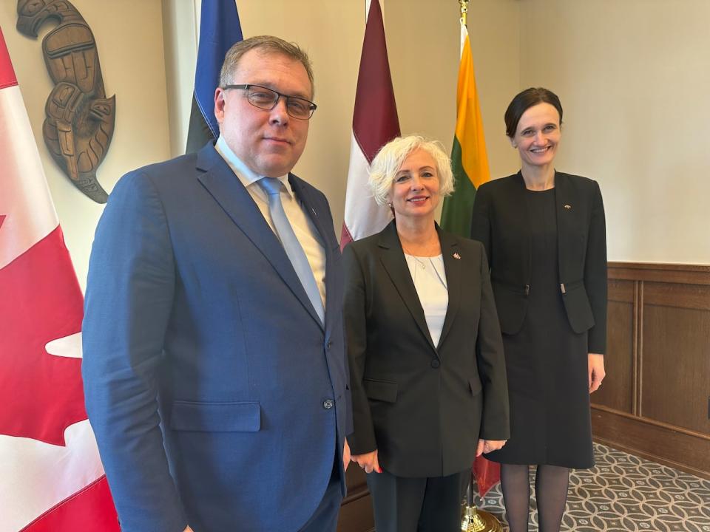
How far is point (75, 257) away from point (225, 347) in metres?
1.09

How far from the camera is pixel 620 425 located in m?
3.07

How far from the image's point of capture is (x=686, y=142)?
273cm

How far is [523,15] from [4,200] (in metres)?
3.49

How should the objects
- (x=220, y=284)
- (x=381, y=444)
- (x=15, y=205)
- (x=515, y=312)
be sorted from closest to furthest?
(x=220, y=284) → (x=15, y=205) → (x=381, y=444) → (x=515, y=312)

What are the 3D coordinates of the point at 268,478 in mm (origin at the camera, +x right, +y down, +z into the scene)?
(-168, 411, 921)

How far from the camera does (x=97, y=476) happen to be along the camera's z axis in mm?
1342

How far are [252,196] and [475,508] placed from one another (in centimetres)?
194

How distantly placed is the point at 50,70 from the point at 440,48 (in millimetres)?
2196

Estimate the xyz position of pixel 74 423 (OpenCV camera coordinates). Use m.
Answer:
(-0.76, 0.43, 1.29)

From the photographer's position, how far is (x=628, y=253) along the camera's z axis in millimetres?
3031

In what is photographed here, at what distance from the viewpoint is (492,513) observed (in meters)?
2.39

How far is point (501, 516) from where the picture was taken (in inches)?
93.0

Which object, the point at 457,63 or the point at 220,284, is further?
the point at 457,63

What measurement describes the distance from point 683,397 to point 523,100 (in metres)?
2.15

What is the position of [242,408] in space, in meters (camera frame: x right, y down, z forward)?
(-0.21, 0.26, 0.88)

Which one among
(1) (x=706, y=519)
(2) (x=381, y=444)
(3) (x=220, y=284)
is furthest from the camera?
(1) (x=706, y=519)

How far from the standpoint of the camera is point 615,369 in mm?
3109

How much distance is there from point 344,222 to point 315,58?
75 centimetres

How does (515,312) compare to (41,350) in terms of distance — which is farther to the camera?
(515,312)

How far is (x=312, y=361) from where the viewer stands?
97cm

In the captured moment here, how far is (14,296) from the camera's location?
1.19 meters

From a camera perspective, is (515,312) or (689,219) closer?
(515,312)
